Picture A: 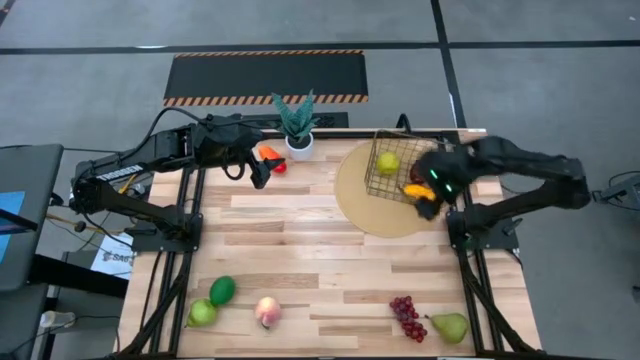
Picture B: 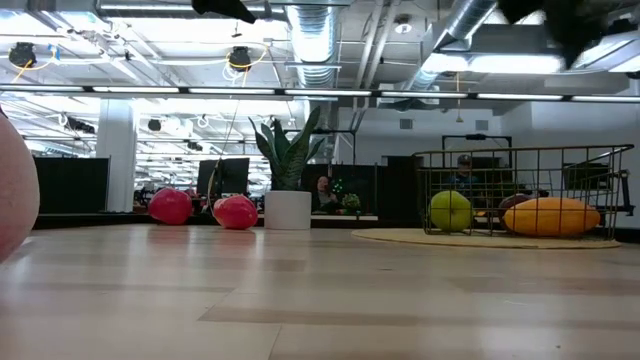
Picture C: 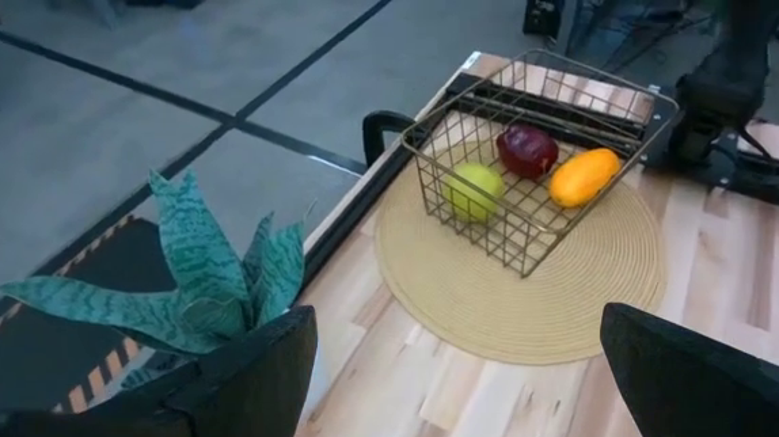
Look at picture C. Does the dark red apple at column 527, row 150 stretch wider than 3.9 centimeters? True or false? true
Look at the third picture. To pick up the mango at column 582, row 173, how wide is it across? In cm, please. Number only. 5.7
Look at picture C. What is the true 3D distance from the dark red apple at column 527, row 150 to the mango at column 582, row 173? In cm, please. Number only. 7.9
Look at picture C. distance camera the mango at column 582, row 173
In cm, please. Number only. 56.9
